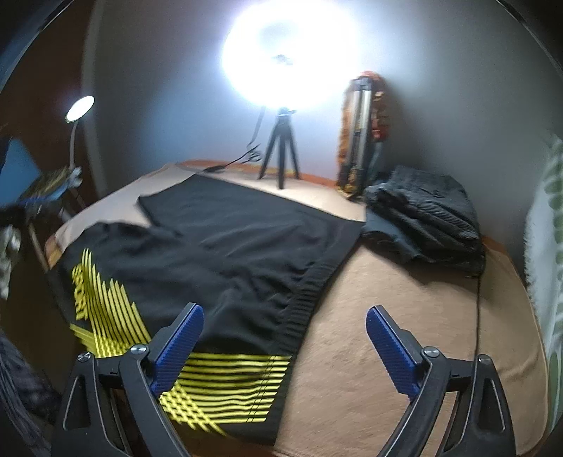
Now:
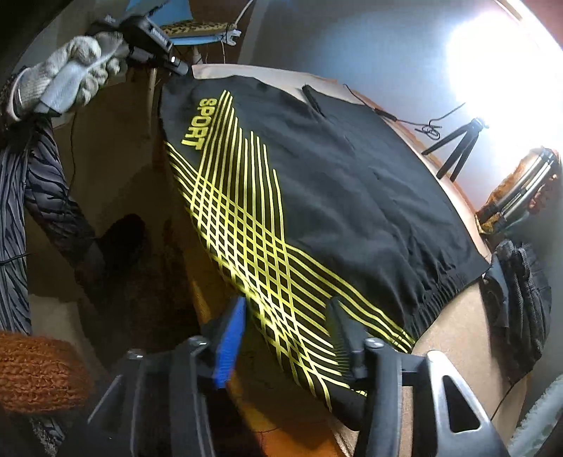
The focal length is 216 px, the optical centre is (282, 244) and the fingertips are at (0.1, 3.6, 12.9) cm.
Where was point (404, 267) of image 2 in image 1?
[246, 310]
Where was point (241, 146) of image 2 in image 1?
[107, 298]
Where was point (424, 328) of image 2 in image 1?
[297, 339]
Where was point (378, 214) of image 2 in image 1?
[216, 281]
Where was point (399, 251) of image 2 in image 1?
[240, 299]
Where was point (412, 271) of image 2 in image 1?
[259, 306]
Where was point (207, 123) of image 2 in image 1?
[83, 291]
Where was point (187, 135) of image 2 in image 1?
[76, 310]
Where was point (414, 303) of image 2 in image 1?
[270, 330]
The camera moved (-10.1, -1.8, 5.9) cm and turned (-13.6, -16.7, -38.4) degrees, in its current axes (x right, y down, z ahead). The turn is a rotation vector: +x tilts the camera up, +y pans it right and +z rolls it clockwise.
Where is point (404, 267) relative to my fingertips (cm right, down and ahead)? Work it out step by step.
In image 1: (246, 310)
Lens distortion: too large to triangulate
Depth ≈ 17.1 cm
Right of the camera ≈ 10.9 cm
Down from the camera ≈ 2.0 cm
Offset = (right, down, depth) - fingertips = (10.9, 2.0, 17.1) - (0.1, 3.6, 12.9) = (10.8, -1.6, 4.2) cm
Between the fingers? no
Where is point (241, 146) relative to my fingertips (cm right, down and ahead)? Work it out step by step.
In image 1: (107, 298)
Lens distortion: too large to triangulate
Depth ≈ 20.3 cm
Right of the camera ≈ -4.2 cm
Down from the camera ≈ -10.1 cm
Offset = (right, down, depth) - fingertips = (-4.2, -10.1, 20.3) - (0.1, 3.6, 12.9) = (-4.3, -13.7, 7.4) cm
Between the fingers? no
